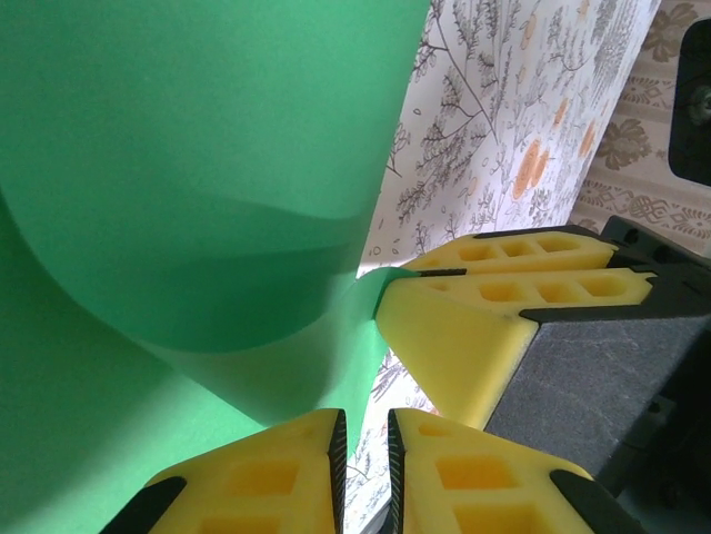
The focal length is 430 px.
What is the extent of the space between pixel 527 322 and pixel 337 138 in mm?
58

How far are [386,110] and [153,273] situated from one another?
72 millimetres

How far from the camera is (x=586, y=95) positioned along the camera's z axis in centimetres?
34.4

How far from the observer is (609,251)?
117 millimetres

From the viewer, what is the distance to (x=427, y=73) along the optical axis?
0.413ft

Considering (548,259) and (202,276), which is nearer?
(202,276)

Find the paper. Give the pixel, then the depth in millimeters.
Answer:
(199, 167), 72 millimeters

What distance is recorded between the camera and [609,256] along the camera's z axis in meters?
0.116

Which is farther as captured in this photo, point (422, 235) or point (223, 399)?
point (422, 235)

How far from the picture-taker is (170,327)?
8.0cm

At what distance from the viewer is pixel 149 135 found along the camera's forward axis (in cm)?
6.4

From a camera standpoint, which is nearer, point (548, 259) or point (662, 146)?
point (548, 259)

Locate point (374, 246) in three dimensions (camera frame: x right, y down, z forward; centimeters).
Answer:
(0.5, -0.7, 14.1)

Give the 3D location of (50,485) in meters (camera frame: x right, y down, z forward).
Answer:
(-0.054, 0.038, 0.075)

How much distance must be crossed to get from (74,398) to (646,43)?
0.708 meters

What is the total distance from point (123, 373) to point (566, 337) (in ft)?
0.280

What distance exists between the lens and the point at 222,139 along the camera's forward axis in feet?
0.244

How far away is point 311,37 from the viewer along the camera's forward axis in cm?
8.2
